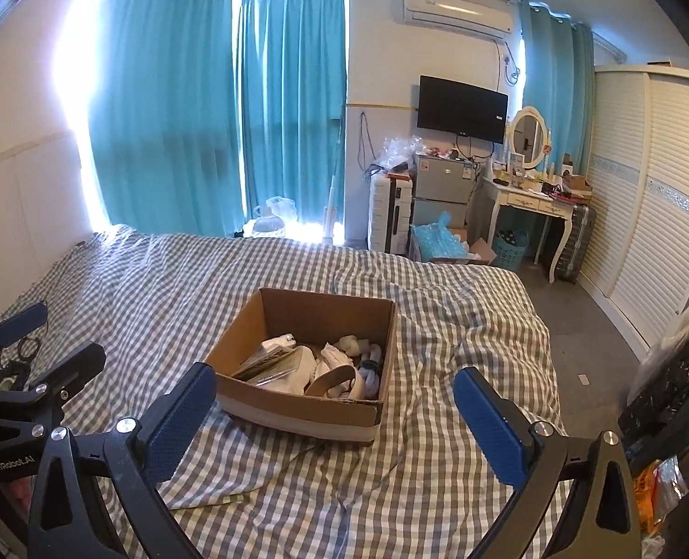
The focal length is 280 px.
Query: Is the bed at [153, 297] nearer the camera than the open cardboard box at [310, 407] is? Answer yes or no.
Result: No.
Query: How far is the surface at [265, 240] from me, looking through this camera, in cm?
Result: It's 72.2 cm away.
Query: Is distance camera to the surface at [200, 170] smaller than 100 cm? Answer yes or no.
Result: No.
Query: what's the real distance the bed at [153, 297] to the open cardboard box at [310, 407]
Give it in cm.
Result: It comes to 47.4 cm.
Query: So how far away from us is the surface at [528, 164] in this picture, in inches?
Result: 71.3 in or so.
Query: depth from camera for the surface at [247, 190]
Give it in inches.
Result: The camera is 91.9 in from the surface at [247, 190].
